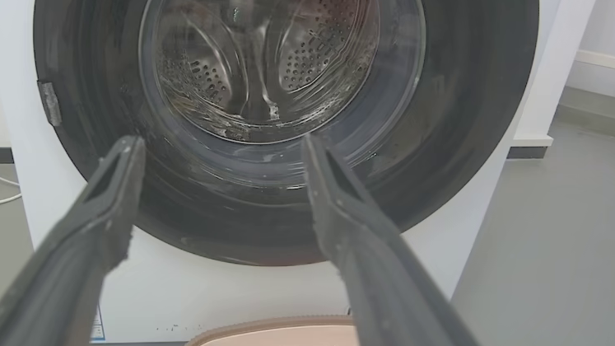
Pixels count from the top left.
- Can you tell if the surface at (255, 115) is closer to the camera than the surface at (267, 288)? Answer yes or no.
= yes
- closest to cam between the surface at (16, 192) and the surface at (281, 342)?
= surface at (281, 342)
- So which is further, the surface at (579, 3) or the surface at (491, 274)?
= surface at (579, 3)
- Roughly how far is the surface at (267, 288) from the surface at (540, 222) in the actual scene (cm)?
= 79.6
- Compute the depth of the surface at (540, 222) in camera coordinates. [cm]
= 111.1
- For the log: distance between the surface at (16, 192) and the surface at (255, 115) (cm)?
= 79.0
